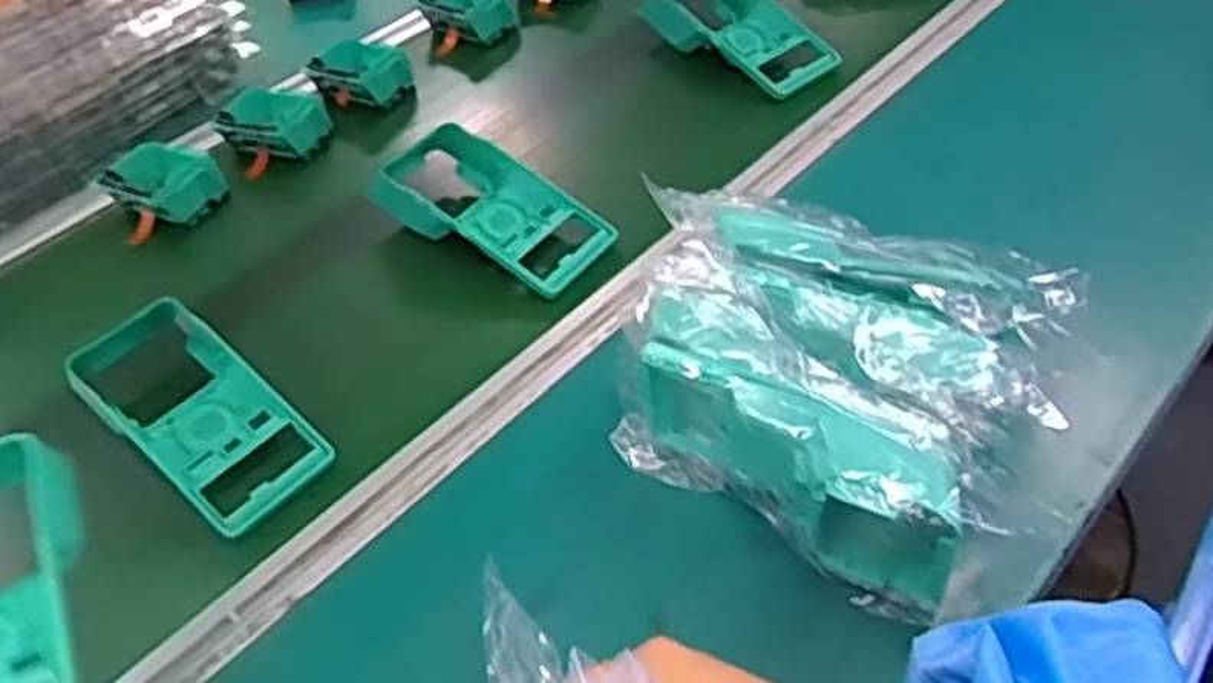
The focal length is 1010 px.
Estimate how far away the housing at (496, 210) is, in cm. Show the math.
Edge pixels: (399, 153), (581, 275)
Physical size ~ 16.2 cm
Size in the image = sqrt((581 - 399)**2 + (275 - 153)**2) = 219 px
Depth = focal length * physical size / size in the image = 1010 * 16.2 / 219 = 74.7 cm
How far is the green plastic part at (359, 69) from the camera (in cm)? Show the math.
Edge pixels: (304, 68), (414, 77)
Physical size ~ 10.1 cm
Size in the image = sqrt((414 - 304)**2 + (77 - 68)**2) = 110 px
Depth = focal length * physical size / size in the image = 1010 * 10.1 / 110 = 92.7 cm
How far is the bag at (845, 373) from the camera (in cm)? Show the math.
Edge pixels: (627, 328), (1066, 429)
Physical size ~ 25.1 cm
Size in the image = sqrt((1066 - 627)**2 + (429 - 328)**2) = 450 px
Depth = focal length * physical size / size in the image = 1010 * 25.1 / 450 = 56.3 cm
